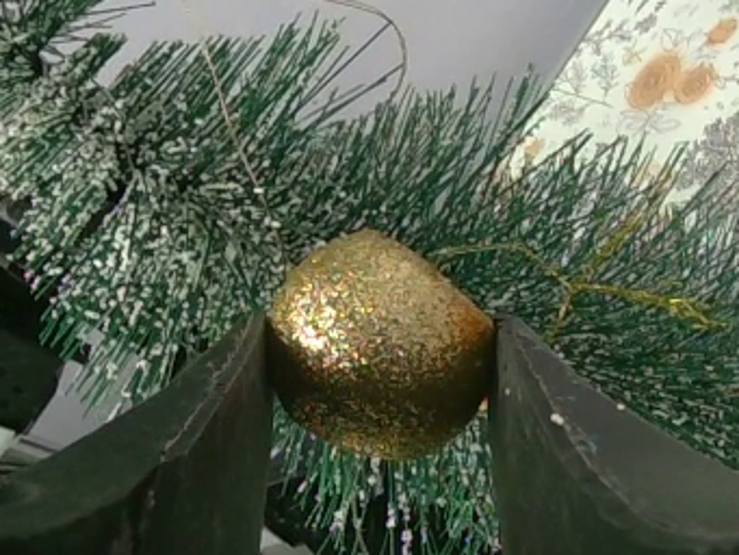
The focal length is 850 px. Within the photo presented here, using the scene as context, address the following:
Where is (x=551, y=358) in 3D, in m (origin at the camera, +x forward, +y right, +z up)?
(0.118, 0.025, -0.011)

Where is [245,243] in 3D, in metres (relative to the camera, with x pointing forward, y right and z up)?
(0.180, -0.026, 0.007)

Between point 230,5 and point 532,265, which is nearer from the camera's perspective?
point 532,265

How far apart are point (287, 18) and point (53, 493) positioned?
26.34 inches

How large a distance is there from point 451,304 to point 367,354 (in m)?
0.017

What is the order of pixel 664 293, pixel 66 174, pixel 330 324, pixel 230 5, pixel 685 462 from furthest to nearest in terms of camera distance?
pixel 230 5 > pixel 664 293 > pixel 66 174 > pixel 330 324 > pixel 685 462

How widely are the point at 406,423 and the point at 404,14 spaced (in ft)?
2.077

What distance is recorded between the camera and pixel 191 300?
0.590 ft

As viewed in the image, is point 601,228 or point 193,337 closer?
point 193,337

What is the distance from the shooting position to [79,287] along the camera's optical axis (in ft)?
0.593

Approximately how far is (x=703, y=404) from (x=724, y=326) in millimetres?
21

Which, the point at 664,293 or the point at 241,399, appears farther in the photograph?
the point at 664,293

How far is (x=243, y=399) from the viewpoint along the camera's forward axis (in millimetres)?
108

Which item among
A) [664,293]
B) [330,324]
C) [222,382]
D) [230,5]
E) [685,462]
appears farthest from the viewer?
[230,5]

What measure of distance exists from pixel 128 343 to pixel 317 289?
0.061m

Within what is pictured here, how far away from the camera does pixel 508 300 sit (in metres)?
0.200

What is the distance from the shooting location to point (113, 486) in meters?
0.071

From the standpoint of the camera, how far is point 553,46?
0.758 metres

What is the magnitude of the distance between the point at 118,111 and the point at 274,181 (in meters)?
0.035

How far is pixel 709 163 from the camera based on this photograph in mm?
492

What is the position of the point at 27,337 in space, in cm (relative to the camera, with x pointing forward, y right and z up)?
(37.7, -15.1, -2.6)

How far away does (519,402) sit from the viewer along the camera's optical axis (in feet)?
0.354

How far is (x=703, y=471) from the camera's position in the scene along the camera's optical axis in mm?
77
